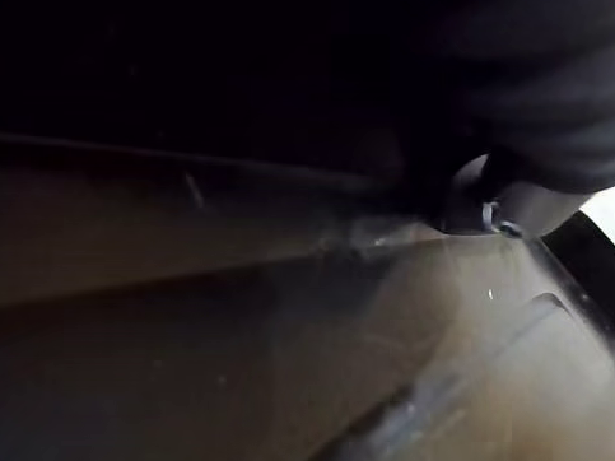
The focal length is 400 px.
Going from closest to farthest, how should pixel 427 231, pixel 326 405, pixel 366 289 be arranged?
pixel 326 405, pixel 366 289, pixel 427 231

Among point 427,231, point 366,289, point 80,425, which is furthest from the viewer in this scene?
point 427,231

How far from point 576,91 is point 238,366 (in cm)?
7.3

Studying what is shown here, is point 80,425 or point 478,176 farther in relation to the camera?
point 478,176

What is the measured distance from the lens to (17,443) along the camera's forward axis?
1.91 inches

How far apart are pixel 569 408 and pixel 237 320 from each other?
0.406ft

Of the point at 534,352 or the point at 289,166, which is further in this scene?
the point at 534,352

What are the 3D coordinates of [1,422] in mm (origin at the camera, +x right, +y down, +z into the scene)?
(-37, 23, 49)

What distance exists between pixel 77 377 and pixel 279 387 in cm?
3.3

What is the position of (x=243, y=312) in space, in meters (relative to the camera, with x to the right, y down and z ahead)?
(-0.012, 0.016, 0.075)

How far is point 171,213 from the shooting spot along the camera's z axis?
0.07 metres

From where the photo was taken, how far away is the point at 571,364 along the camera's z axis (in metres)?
0.15

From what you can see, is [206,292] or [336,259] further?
[336,259]

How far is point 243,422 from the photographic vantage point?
6.6 centimetres

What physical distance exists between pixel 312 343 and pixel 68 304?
0.04 meters

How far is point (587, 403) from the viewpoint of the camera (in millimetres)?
139

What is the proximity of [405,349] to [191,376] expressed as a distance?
55 millimetres

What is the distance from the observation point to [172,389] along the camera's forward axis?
0.06 meters

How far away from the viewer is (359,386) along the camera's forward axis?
0.276 feet

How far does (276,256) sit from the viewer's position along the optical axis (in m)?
0.09

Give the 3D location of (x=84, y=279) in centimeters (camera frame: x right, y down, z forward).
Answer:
(-3.4, 0.7, 6.1)

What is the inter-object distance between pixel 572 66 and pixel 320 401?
72 mm

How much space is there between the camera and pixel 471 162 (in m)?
0.11
